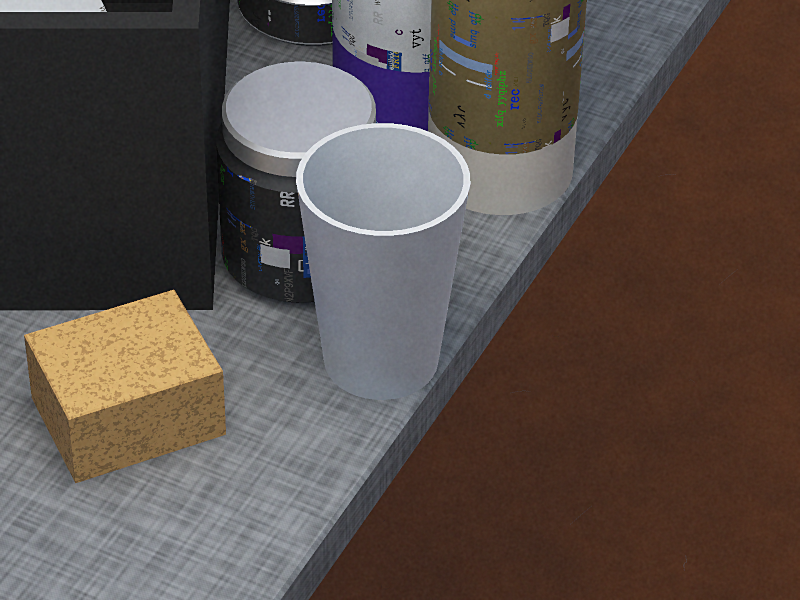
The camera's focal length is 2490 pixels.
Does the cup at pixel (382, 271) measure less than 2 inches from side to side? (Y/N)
N
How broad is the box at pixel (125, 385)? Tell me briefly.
Around 3.4 inches across.
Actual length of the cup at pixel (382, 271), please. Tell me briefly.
close to 5.1 inches
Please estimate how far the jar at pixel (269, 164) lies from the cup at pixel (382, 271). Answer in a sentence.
That's roughly 3.6 inches.
